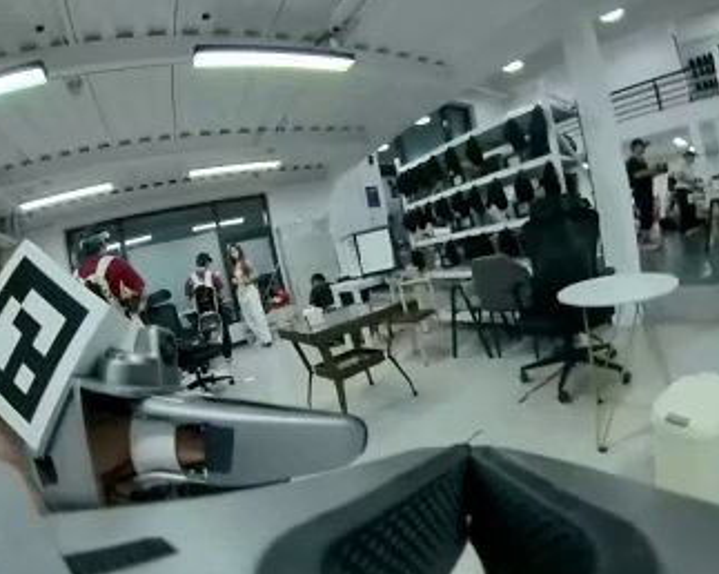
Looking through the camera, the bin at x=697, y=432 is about 52 cm away.
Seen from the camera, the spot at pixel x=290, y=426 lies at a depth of 16 cm.
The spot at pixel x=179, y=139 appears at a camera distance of 409 cm.
